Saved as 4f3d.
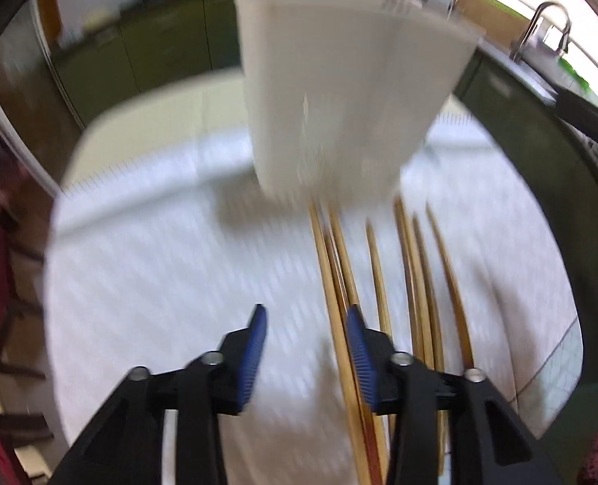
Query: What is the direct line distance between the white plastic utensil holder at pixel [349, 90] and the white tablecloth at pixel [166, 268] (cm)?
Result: 18.0 centimeters.
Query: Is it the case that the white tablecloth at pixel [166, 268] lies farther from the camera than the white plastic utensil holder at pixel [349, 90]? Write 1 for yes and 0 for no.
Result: 1
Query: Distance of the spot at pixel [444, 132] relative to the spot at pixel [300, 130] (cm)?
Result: 24.7 centimeters.
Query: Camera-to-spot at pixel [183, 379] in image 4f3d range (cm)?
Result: 6.5 centimeters.
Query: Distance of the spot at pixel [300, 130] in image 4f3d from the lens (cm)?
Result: 14.3 centimeters.
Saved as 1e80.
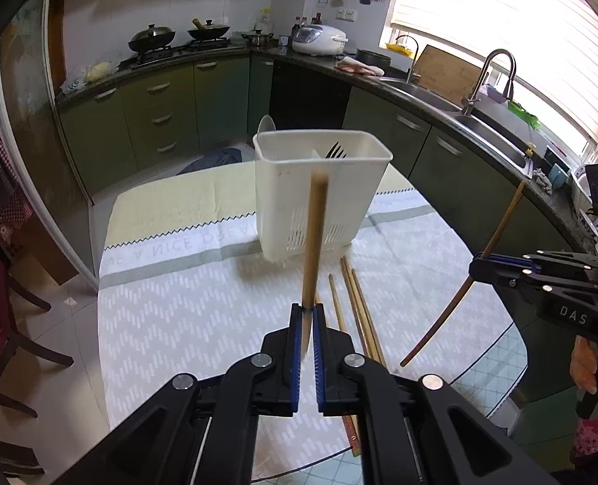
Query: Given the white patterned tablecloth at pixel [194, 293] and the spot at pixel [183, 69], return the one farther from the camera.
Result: The spot at pixel [183, 69].
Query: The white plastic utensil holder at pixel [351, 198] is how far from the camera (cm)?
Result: 28.2 centimeters.
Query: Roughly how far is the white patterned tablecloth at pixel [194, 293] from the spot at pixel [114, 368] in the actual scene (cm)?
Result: 14.9 centimeters.
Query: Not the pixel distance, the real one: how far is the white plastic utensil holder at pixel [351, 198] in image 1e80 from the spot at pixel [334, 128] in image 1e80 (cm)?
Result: 98.7 centimeters.
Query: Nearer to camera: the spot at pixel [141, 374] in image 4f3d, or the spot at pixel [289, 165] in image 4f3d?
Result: The spot at pixel [141, 374] in image 4f3d.
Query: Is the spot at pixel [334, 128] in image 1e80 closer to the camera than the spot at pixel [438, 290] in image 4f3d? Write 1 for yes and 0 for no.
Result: 0
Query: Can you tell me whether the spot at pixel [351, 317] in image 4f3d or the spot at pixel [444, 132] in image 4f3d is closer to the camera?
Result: The spot at pixel [351, 317] in image 4f3d.
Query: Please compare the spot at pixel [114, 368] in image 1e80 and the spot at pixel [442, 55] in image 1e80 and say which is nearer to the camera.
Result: The spot at pixel [114, 368] in image 1e80.
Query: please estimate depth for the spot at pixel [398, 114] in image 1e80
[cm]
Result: 81.8 centimeters.
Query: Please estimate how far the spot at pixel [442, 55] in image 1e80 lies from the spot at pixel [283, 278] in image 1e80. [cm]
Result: 147.1 centimeters.
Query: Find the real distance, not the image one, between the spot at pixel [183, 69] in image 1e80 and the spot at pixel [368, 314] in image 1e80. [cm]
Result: 160.6 centimeters.
